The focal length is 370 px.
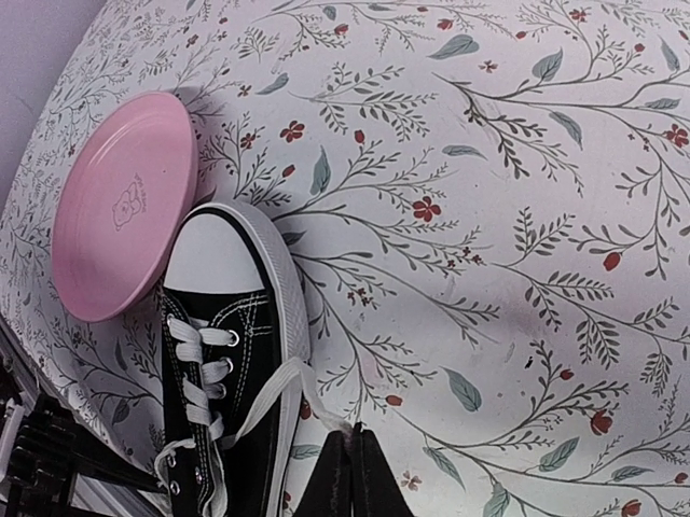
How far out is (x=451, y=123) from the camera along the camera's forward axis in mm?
195

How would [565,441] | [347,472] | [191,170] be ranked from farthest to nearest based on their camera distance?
[191,170], [565,441], [347,472]

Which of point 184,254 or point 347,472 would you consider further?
point 184,254

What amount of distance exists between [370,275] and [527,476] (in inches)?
5.24

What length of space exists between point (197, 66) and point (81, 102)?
242mm

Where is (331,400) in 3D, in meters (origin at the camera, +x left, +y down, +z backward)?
(0.008, 0.076, -0.185)

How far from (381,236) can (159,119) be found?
0.22 metres

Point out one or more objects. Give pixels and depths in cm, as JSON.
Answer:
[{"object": "shoe", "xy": [232, 355], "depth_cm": 17.7}]

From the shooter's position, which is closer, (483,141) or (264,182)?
(483,141)

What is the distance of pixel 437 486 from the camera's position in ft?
0.51

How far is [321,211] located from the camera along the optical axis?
21.0 cm

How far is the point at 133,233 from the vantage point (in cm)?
26.0

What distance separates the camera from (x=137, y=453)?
223 mm

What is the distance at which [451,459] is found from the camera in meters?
0.16

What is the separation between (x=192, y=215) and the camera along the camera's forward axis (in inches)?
7.72

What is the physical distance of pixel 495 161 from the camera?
0.18 meters

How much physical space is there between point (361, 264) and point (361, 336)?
38 millimetres

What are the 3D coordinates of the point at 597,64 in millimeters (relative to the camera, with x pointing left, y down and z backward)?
(-155, -119, -169)
